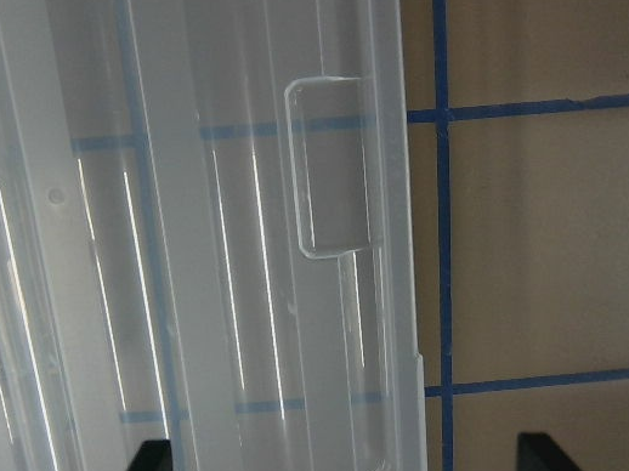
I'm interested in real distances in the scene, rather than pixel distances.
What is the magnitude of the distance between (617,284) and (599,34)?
0.210 metres

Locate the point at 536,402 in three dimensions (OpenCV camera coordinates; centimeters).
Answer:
(20.1, 15.1, 51.4)

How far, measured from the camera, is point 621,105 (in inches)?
18.30

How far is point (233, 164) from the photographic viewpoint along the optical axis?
44.5 centimetres

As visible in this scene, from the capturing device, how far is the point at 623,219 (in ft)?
1.589

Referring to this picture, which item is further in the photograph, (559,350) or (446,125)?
(559,350)

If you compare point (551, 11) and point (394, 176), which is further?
point (551, 11)

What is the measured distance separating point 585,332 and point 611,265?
0.063 metres

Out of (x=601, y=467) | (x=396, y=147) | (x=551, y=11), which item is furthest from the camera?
(x=601, y=467)

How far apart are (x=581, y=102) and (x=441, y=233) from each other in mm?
152

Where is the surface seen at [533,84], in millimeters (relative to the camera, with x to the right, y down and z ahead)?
(175, -120, 457)

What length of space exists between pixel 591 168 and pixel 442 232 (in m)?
0.133

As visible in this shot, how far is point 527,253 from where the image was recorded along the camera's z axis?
48.5 cm

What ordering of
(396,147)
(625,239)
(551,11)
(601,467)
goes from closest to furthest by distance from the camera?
(396,147)
(551,11)
(625,239)
(601,467)

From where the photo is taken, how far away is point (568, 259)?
48.8 cm

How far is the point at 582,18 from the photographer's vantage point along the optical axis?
449 mm

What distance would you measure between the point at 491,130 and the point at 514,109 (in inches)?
0.94

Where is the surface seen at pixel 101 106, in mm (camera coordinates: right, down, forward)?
(-165, -100, 435)

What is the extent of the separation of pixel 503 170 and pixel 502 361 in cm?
16.9

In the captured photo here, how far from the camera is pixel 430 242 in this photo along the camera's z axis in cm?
47.7

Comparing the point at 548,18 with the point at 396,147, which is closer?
the point at 396,147

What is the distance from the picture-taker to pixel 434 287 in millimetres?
485

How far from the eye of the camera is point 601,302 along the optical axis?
1.636 ft
